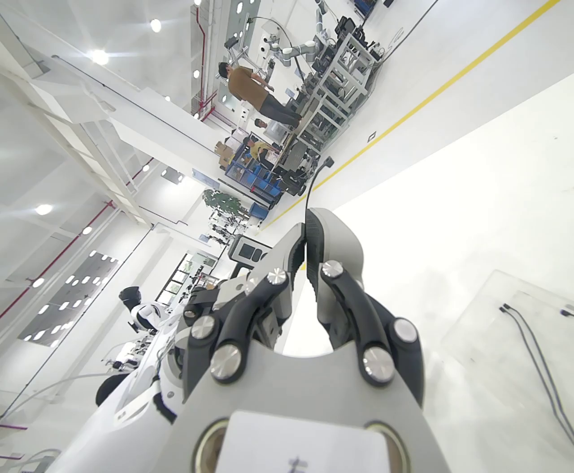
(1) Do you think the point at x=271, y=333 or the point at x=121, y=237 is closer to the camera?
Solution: point at x=271, y=333
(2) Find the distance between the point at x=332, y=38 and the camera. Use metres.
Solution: 3.35
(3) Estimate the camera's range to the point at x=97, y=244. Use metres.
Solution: 5.28
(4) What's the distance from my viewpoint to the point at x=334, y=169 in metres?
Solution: 2.96
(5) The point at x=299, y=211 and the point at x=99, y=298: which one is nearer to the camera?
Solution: point at x=299, y=211
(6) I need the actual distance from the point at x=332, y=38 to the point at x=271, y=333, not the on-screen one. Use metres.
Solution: 4.53
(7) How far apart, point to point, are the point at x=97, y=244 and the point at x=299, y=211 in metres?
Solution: 5.76
